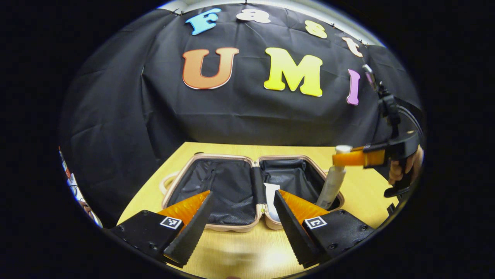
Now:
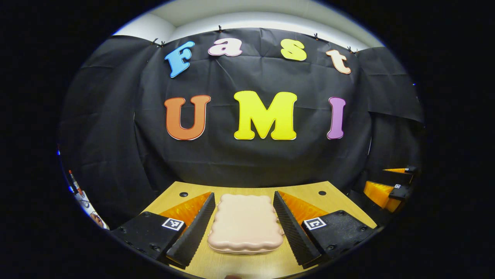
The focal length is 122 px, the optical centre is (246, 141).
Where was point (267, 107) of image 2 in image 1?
[297, 64]
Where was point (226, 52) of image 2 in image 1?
[254, 19]
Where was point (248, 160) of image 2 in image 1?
[276, 113]
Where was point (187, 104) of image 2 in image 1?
[211, 55]
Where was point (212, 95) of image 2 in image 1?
[240, 48]
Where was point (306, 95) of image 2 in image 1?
[329, 63]
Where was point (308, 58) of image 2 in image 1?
[328, 37]
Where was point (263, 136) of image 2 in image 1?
[292, 89]
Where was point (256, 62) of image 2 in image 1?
[285, 30]
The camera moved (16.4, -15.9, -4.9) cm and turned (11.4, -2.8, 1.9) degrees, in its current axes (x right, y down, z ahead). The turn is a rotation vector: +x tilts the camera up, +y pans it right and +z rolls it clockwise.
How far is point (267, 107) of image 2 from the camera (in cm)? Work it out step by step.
Same point in image 1: (297, 64)
Lens distortion: too large to triangulate
Estimated depth: about 58.5 cm
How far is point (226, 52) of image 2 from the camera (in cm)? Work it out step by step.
Same point in image 1: (254, 19)
Lens distortion: too large to triangulate
Estimated depth: about 54.1 cm
